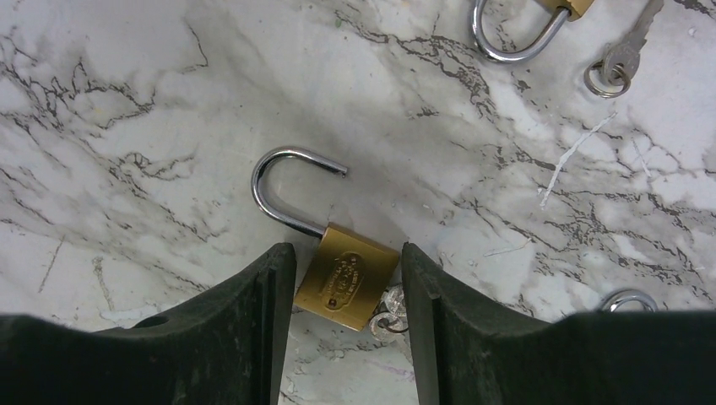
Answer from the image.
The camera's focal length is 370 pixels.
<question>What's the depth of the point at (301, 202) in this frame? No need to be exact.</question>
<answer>Along the camera's viewing axis, the point at (301, 202) is 147 mm out.</answer>
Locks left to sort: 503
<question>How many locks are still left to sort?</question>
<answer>There are 503 locks left to sort.</answer>
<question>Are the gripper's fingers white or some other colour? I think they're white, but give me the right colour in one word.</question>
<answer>Black</answer>
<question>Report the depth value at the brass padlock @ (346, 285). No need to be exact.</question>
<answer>The distance from the camera to the brass padlock @ (346, 285) comes out to 145 mm.</answer>
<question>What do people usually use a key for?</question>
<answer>A key is used to open or close a lock.</answer>
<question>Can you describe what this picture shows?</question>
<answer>An open brass padlock lies on a veined marble-look surface between two black gripper fingers, with part of another padlock, a key on a ring and a metal loop near the edges.</answer>
